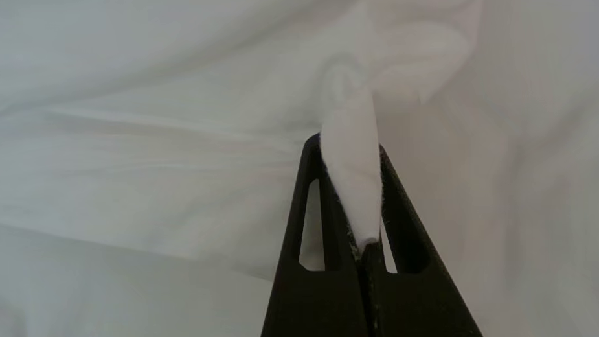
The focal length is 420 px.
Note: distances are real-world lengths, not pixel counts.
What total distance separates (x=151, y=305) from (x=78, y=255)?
0.040 m

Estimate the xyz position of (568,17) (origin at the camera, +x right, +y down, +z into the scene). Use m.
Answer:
(0.129, -0.072, 0.194)

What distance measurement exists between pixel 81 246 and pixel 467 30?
0.639ft

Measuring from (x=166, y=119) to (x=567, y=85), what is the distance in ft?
0.593

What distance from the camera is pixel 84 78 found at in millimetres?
184

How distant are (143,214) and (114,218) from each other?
0.042 ft

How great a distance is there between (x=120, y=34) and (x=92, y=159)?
56mm

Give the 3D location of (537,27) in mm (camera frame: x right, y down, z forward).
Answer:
(113, -67, 194)

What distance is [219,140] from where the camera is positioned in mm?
181

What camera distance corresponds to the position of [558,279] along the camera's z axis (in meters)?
0.165

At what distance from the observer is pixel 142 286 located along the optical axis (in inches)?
7.06

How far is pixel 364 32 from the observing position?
17.6cm

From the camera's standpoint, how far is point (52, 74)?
0.606ft

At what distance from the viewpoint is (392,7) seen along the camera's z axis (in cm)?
17.8

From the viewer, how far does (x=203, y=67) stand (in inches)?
7.19

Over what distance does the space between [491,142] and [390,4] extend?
2.93 inches

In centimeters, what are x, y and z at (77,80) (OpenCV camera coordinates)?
(-9.6, -3.8, 18.5)

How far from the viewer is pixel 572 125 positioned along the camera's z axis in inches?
7.11
